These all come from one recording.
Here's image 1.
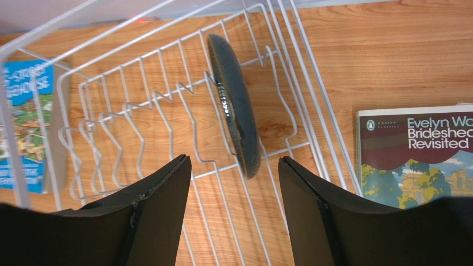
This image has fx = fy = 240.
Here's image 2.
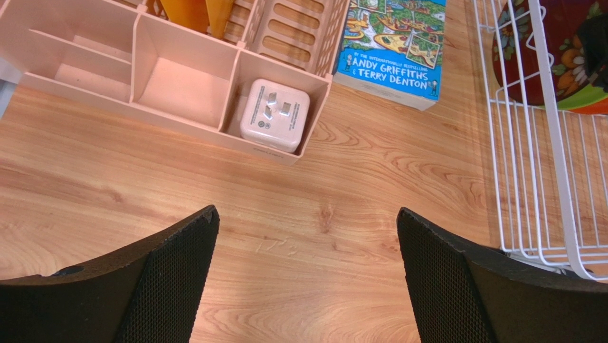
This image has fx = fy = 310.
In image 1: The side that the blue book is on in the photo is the left.
